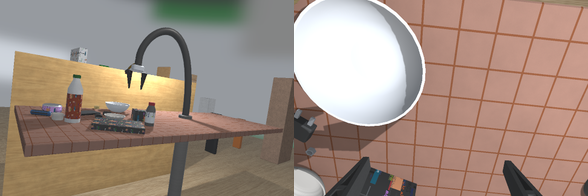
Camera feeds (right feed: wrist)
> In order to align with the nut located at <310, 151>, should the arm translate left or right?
left
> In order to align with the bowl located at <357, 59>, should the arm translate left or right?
left
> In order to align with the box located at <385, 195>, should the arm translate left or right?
left
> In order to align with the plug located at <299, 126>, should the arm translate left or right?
left
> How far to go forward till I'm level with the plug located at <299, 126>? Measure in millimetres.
140 millimetres
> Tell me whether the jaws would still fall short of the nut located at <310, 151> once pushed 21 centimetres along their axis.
no
